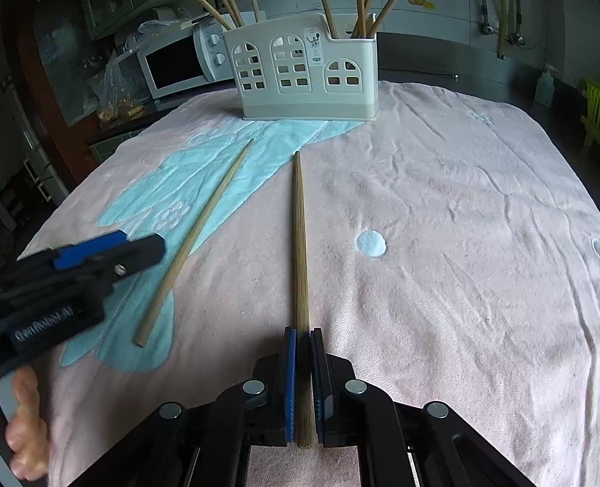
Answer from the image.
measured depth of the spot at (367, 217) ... 18.0 centimeters.
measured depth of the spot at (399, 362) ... 11.0 centimeters.
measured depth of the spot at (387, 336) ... 12.1 centimeters.
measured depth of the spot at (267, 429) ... 6.1 centimeters.
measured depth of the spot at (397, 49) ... 76.2 centimeters.
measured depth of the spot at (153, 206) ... 24.2 centimeters.
